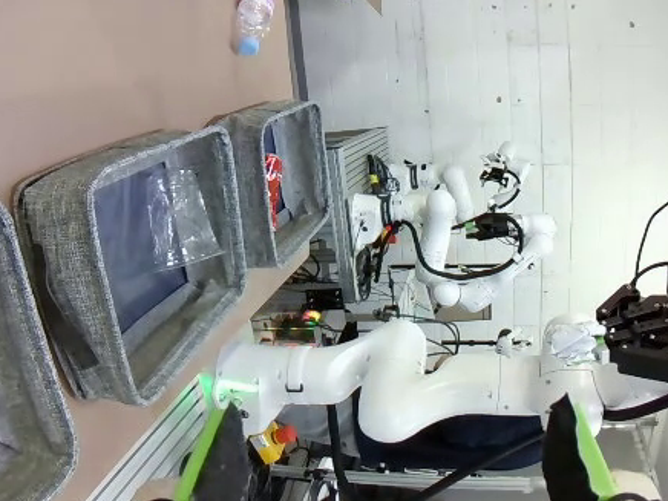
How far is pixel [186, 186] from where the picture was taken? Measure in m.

Pixel [186, 186] sits about 0.679 m away.

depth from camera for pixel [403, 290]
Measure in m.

About 2.775 m from the camera.

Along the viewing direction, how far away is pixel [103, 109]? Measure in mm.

545 mm.

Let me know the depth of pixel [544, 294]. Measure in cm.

369.7 cm or so.

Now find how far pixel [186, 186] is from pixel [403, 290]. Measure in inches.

Estimated: 85.9 in.

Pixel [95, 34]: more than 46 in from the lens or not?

no

